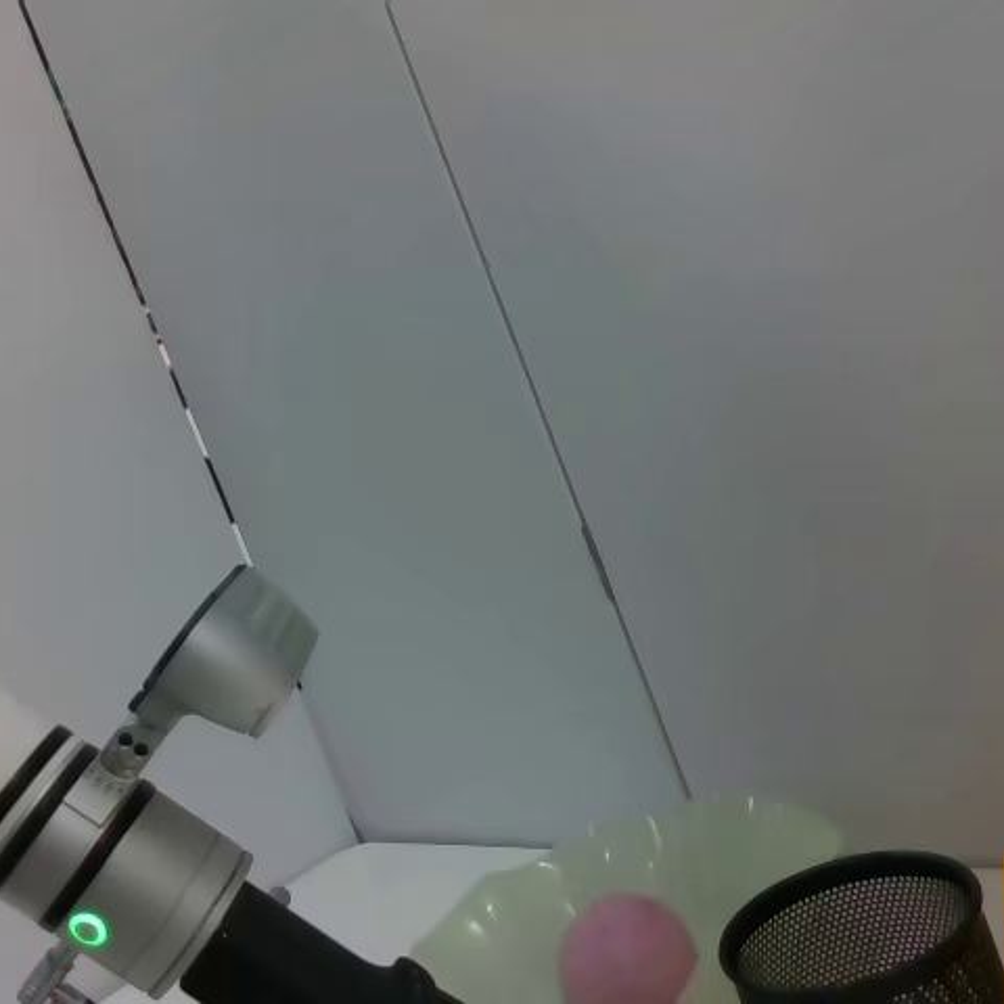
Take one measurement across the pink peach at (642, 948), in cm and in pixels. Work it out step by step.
Physical size ≈ 6.3 cm
Edge pixels: (561, 948), (693, 948)
Apparent size = 693 − 561 = 132 px
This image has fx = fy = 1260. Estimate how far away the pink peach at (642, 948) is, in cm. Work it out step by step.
Distance = focal length × physical size ÷ apparent size = 1260 × 6.3 ÷ 132 = 60.1 cm
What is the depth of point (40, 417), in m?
0.95
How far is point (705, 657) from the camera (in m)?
0.70
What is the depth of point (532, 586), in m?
0.79
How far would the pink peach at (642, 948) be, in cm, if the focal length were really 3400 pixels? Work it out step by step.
Distance = focal length × physical size ÷ apparent size = 3400 × 6.3 ÷ 132 = 162.3 cm
